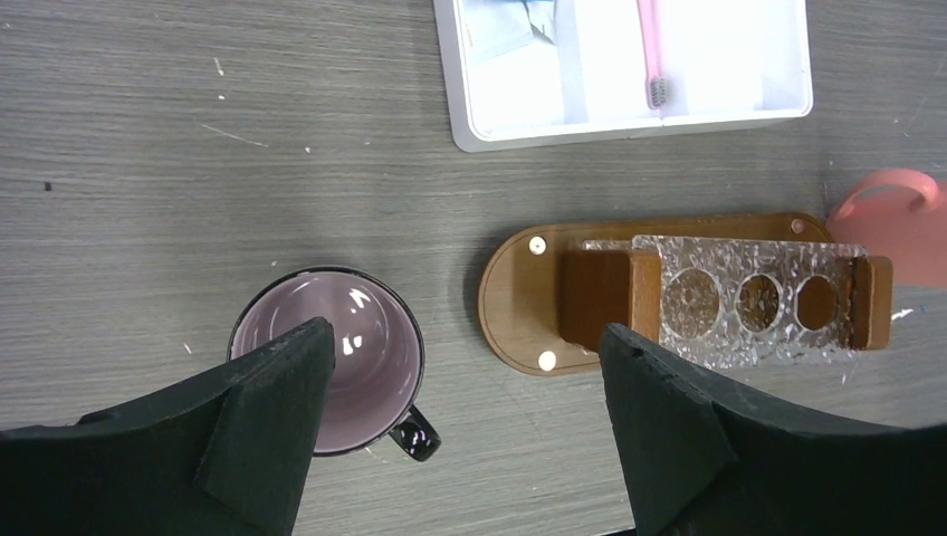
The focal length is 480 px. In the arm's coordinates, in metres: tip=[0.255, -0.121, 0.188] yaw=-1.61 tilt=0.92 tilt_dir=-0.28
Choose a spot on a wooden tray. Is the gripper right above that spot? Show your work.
Wooden tray: pixel (517, 300)
Where the gripper would land: (414, 309)
Error right in the picture ≈ 0.079 m
Error up in the picture ≈ -0.001 m
Picture right, in the arm's axes = (cos(yaw), sin(yaw)) = (cos(-1.61), sin(-1.61)) = (-0.039, -0.999)
Picture up, in the arm's axes = (-sin(yaw), cos(yaw)) = (0.999, -0.039)
Move = error right * picture right + error up * picture up = 0.079 * (-0.039, -0.999) + (-0.001) * (0.999, -0.039) = (-0.004, -0.079) m
New position = tip + move = (0.255, -0.121) + (-0.004, -0.079) = (0.251, -0.200) m
Length of the move = sqrt((-0.004)^2 + (-0.079)^2) = 0.079 m
Lined up (within 0.02 m)? 0.079 >= 0.02, so no
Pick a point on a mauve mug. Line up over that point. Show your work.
Mauve mug: pixel (314, 298)
Where the gripper would land: (414, 309)
Error right in the picture ≈ -0.046 m
Error up in the picture ≈ 0.002 m
Picture right, in the arm's axes = (cos(yaw), sin(yaw)) = (cos(-1.61), sin(-1.61)) = (-0.039, -0.999)
Picture up, in the arm's axes = (-sin(yaw), cos(yaw)) = (0.999, -0.039)
Move = error right * picture right + error up * picture up = -0.046 * (-0.039, -0.999) + 0.002 * (0.999, -0.039) = (0.004, 0.046) m
New position = tip + move = (0.255, -0.121) + (0.004, 0.046) = (0.259, -0.075) m
Length of the move = sqrt(0.004^2 + 0.046^2) = 0.046 m
Already lined up (within 0.02 m)? 0.046 >= 0.02, so no
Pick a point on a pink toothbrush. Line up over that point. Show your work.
Pink toothbrush: pixel (652, 28)
Where the gripper would land: (414, 309)
Error right in the picture ≈ 0.193 m
Error up in the picture ≈ 0.200 m
Picture right, in the arm's axes = (cos(yaw), sin(yaw)) = (cos(-1.61), sin(-1.61)) = (-0.039, -0.999)
Picture up, in the arm's axes = (-sin(yaw), cos(yaw)) = (0.999, -0.039)
Move = error right * picture right + error up * picture up = 0.193 * (-0.039, -0.999) + 0.200 * (0.999, -0.039) = (0.192, -0.201) m
New position = tip + move = (0.255, -0.121) + (0.192, -0.201) = (0.447, -0.322) m
Length of the move = sqrt(0.192^2 + (-0.201)^2) = 0.278 m
Already lined up (within 0.02 m)? 0.278 >= 0.02, so no
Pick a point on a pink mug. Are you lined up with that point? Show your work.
Pink mug: pixel (892, 220)
Where the gripper would land: (414, 309)
Error right in the picture ≈ 0.363 m
Error up in the picture ≈ 0.055 m
Picture right, in the arm's axes = (cos(yaw), sin(yaw)) = (cos(-1.61), sin(-1.61)) = (-0.039, -0.999)
Picture up, in the arm's axes = (-sin(yaw), cos(yaw)) = (0.999, -0.039)
Move = error right * picture right + error up * picture up = 0.363 * (-0.039, -0.999) + 0.055 * (0.999, -0.039) = (0.041, -0.365) m
New position = tip + move = (0.255, -0.121) + (0.041, -0.365) = (0.296, -0.486) m
Length of the move = sqrt(0.041^2 + (-0.365)^2) = 0.367 m
Lined up (within 0.02 m)? 0.367 >= 0.02, so no
